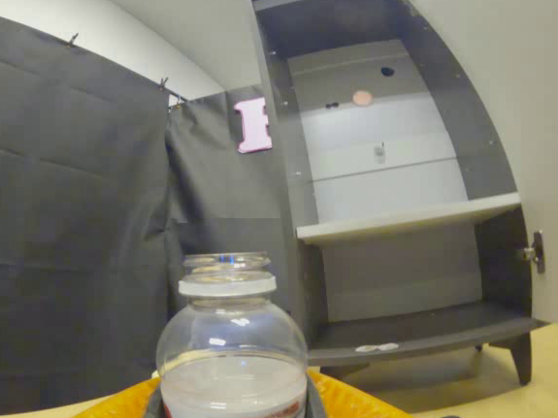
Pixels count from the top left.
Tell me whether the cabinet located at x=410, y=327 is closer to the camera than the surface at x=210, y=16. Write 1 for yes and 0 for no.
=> 1
